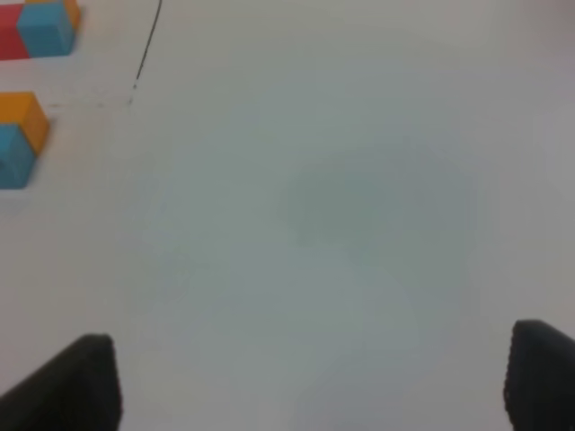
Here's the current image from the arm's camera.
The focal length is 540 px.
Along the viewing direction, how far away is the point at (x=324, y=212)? 15.1 in.
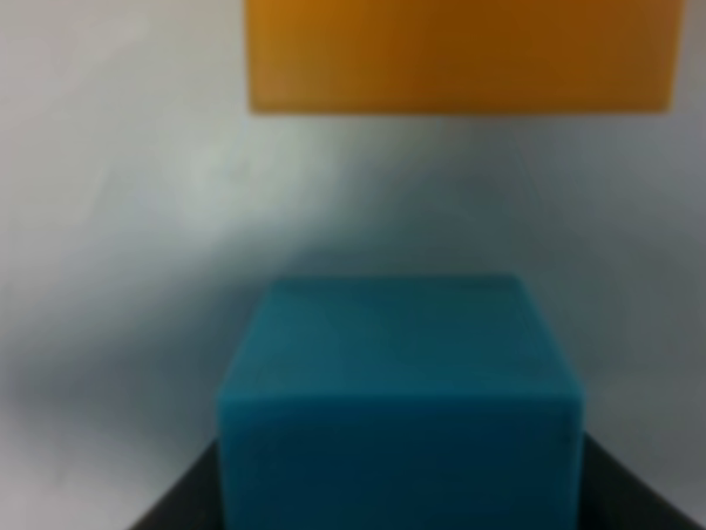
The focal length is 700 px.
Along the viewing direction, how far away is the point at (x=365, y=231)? 4.4 in.
